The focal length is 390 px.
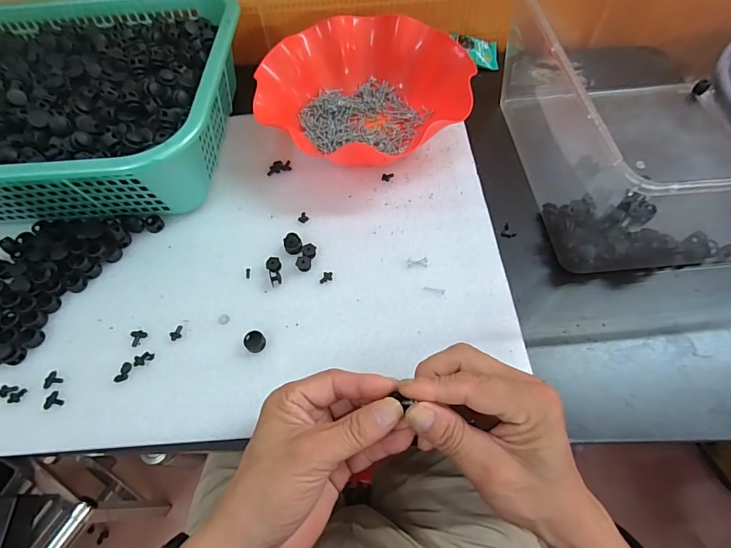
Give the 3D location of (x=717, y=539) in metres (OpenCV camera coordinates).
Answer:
(0.859, 0.647, 0.962)

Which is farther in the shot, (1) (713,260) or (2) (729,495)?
(2) (729,495)

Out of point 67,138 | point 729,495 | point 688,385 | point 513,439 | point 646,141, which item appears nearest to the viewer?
point 513,439

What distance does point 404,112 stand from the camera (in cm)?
47.1

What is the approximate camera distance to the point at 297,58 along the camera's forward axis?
18.35 inches

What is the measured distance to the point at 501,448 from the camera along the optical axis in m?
0.228

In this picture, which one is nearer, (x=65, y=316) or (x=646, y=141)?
(x=65, y=316)

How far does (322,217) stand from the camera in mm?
406

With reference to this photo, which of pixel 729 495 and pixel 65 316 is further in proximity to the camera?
pixel 729 495

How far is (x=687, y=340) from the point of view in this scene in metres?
0.338

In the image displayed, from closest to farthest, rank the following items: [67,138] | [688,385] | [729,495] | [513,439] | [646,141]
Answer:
[513,439], [688,385], [67,138], [646,141], [729,495]

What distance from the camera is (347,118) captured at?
1.532 ft

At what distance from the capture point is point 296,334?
344 mm

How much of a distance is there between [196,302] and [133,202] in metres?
0.122

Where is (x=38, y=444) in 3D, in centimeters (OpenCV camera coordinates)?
(-25.6, 13.3, 30.9)

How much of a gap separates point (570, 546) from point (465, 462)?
0.261ft

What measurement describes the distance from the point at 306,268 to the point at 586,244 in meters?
0.251

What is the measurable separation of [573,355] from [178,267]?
14.48 inches

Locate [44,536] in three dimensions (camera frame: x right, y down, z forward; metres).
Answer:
(-0.538, 0.440, 0.661)

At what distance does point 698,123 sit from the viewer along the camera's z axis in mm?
469

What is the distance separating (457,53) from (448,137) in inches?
3.41

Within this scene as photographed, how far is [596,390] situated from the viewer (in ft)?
1.037

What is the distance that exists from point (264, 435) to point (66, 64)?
1.526 feet
